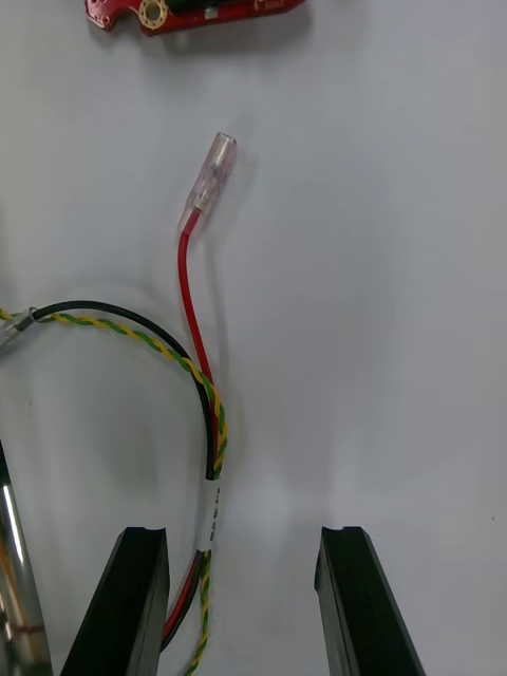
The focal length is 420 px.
The scene depth at the spot at x=97, y=181 is 4 inches.
The estimated depth of the spot at x=48, y=78 from the camera is 4 inches.
From the lens, the spot at x=35, y=292 is about 4 inches away.
By my estimate, the spot at x=258, y=308 is 4 inches from the camera.
The spot at x=54, y=515 appears at a camera distance of 5 inches.
